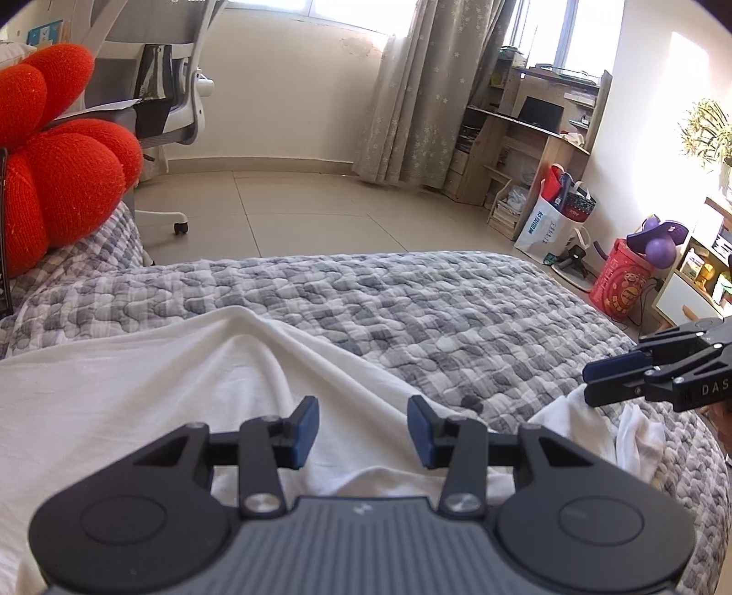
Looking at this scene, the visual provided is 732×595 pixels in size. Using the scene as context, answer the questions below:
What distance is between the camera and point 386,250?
137.5 cm

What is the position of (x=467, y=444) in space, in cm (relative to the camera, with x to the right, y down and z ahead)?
(2.9, 3.3, 8.7)

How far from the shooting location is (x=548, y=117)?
70.04 inches

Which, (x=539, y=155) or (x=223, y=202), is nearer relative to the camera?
(x=223, y=202)

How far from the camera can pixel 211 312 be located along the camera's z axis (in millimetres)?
229

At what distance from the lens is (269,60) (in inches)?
60.55

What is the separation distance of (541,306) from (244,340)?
0.33m

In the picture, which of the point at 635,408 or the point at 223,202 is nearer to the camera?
the point at 635,408

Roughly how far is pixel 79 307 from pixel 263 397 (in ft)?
0.56

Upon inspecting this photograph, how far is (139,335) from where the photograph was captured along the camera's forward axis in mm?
204

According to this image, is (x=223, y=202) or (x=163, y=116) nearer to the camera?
(x=163, y=116)

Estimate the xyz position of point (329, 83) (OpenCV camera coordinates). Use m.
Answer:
(-0.202, -1.508, 1.769)

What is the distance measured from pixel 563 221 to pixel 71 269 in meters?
1.93

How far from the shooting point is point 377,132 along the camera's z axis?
187.2cm

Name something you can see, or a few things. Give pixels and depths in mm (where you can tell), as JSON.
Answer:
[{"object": "white office chair", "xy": [179, 115], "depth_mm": 733}, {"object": "checked quilt", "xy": [412, 311], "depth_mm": 293}, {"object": "red cushion", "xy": [60, 183]}]

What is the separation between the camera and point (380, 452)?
17.9 centimetres

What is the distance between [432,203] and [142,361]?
2.15 metres

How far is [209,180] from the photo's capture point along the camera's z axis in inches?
65.75
